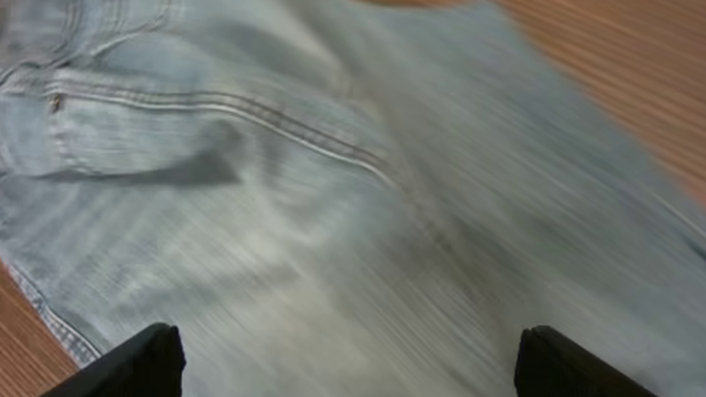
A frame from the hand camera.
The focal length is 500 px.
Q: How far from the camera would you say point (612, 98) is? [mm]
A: It's about 232 mm away.
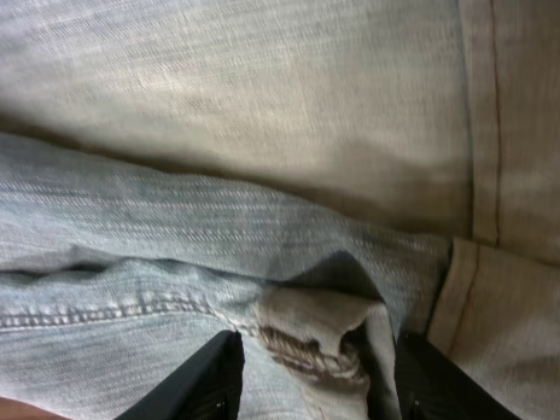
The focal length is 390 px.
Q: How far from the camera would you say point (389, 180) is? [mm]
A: It's about 102 mm away.
